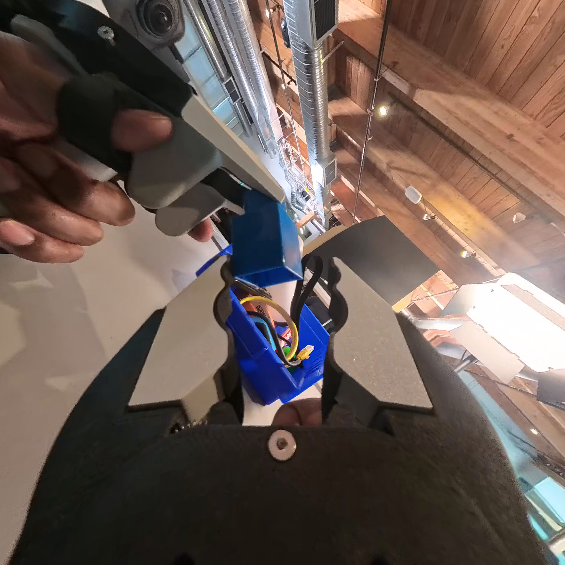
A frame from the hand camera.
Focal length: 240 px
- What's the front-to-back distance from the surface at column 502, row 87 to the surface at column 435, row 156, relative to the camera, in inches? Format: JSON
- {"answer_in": 43.8}
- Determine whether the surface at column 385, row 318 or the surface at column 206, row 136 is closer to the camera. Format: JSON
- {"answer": "surface at column 385, row 318"}
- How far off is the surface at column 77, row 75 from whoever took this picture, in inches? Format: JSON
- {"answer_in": 4.1}
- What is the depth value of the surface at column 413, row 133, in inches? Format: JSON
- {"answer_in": 127.7}
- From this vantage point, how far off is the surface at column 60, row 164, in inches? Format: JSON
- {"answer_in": 4.7}
